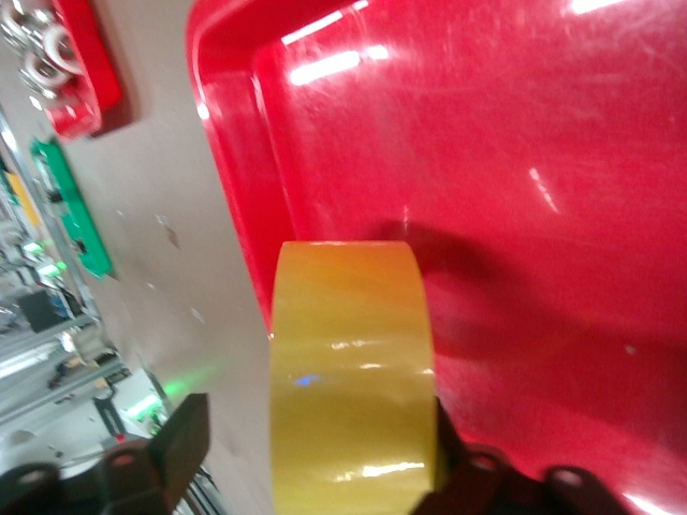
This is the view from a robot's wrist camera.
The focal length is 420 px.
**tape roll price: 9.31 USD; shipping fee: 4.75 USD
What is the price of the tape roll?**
9.31 USD

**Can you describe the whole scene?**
A dark gripper is at the bottom of the view, with a roll of shiny yellow tape beside it over a big red plastic tray. To the left, on a light grey surface, are a smaller red container of shiny metallic and white ring-shaped items and a green object. Some blurry equipment with green lights is at the far left.

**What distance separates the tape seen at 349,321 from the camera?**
about 12.4 centimetres

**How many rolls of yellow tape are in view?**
There is one roll of yellow tape.

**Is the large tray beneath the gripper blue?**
No, the large tray is red.

